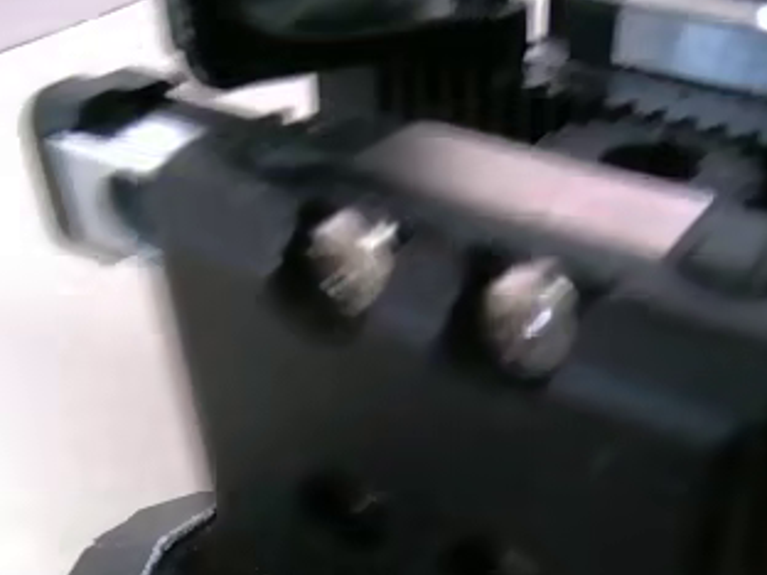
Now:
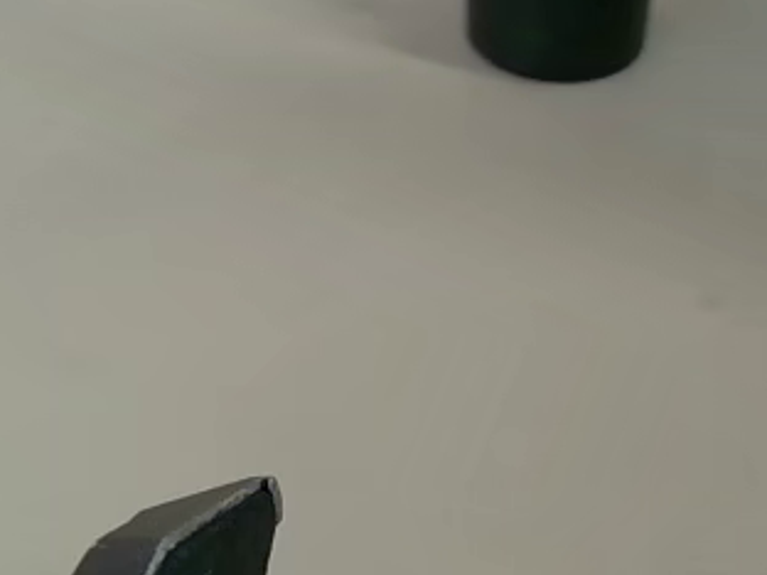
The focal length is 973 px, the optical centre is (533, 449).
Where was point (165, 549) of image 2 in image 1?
on the gripper
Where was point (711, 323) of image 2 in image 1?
out of view
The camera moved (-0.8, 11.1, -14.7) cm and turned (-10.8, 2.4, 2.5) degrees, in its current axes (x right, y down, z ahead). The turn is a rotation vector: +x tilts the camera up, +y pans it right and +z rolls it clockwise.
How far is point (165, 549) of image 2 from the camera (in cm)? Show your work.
Match in image 1: it moves with the camera, so can't triangulate
Depth by eye ≈ 7.4 cm
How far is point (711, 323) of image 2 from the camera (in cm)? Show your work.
Match in image 1: out of view, so can't triangulate
Depth by eye ≈ 19.1 cm
